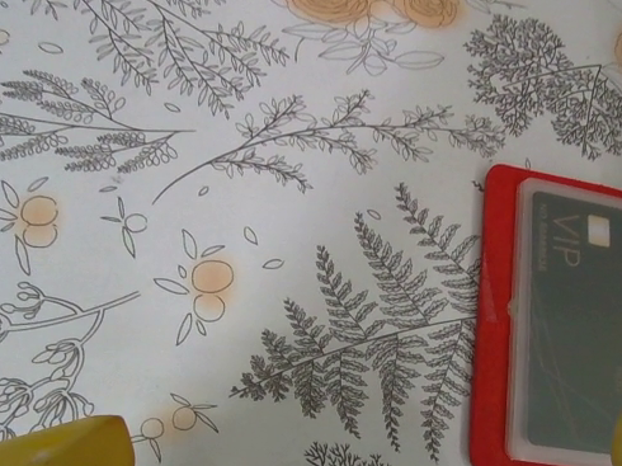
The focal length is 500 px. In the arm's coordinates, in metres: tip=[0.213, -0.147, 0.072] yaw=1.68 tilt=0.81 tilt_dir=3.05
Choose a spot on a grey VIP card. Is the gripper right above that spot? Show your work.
Grey VIP card: pixel (599, 343)
Where the gripper would land: (330, 432)
Error right in the picture ≈ 0.088 m
Error up in the picture ≈ 0.027 m
Picture right, in the arm's axes = (cos(yaw), sin(yaw)) = (cos(1.68), sin(1.68)) = (-0.109, 0.994)
Picture up, in the arm's axes = (-sin(yaw), cos(yaw)) = (-0.994, -0.109)
Move = error right × picture right + error up × picture up = 0.088 × (-0.109, 0.994) + 0.027 × (-0.994, -0.109) = (-0.036, 0.085) m
New position = tip + move = (0.213, -0.147) + (-0.036, 0.085) = (0.177, -0.062) m
Distance to move = √((-0.036)² + 0.085²) = 0.092 m
Lined up (within 0.02 m)? 0.092 ≥ 0.02, so no
